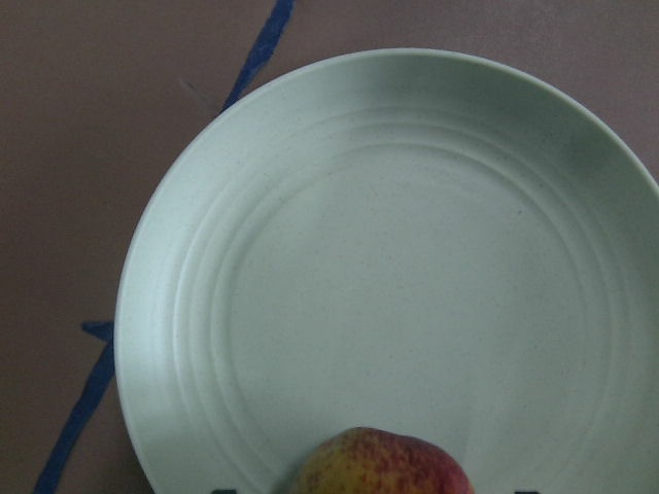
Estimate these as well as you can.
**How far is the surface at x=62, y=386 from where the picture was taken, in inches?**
8.6 in

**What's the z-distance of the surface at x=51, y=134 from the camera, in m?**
0.227 m

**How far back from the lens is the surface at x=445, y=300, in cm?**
21.0 cm

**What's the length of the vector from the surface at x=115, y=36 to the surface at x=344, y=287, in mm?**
164 mm

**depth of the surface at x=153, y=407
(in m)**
0.191 m

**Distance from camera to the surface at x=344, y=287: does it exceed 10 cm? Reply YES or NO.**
YES

